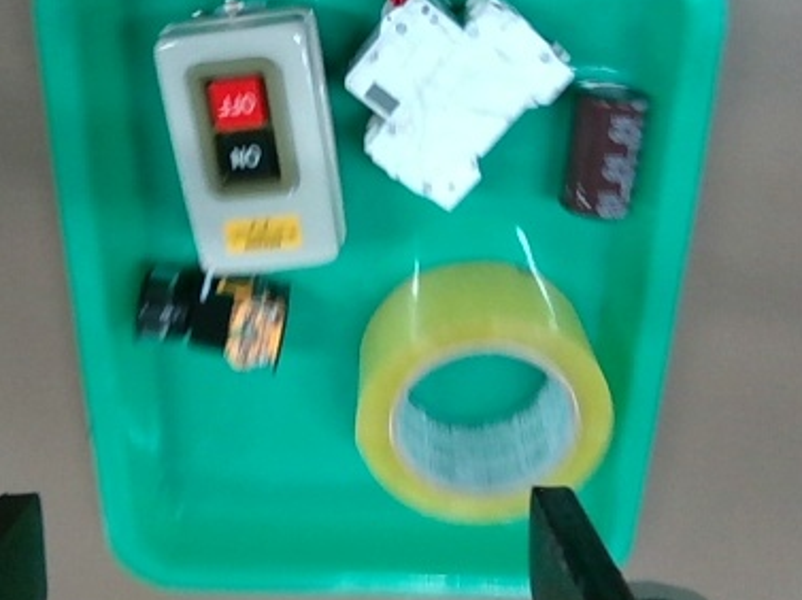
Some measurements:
Measured along its longest side, the dark capacitor at (x=607, y=152) is about 5.5 cm.
The physical width of the dark capacitor at (x=607, y=152) comes out to 2.6 cm.
The dark capacitor at (x=607, y=152) and the grey switch box at (x=247, y=143) are 14.1 cm apart.
The physical width of the white breaker at (x=456, y=94) comes out to 7.7 cm.
The camera sees the grey switch box at (x=247, y=143) at a depth of 30.6 cm.
